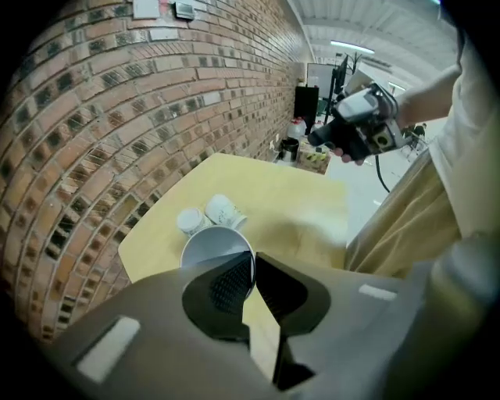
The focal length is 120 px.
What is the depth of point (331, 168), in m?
1.575
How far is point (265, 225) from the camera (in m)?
0.290
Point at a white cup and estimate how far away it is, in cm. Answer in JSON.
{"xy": [221, 210], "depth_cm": 25.5}
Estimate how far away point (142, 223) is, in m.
0.324
